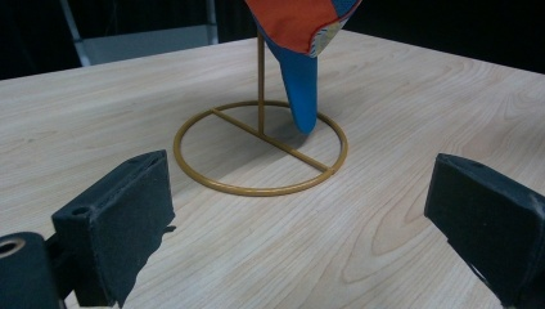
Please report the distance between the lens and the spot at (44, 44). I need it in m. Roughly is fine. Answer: 1.36
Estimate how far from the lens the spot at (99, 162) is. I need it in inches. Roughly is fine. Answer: 9
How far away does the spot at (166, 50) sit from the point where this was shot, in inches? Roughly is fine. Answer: 66
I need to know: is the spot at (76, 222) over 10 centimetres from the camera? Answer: No
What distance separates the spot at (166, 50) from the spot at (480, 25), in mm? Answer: 1582
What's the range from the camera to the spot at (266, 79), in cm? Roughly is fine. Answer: 40
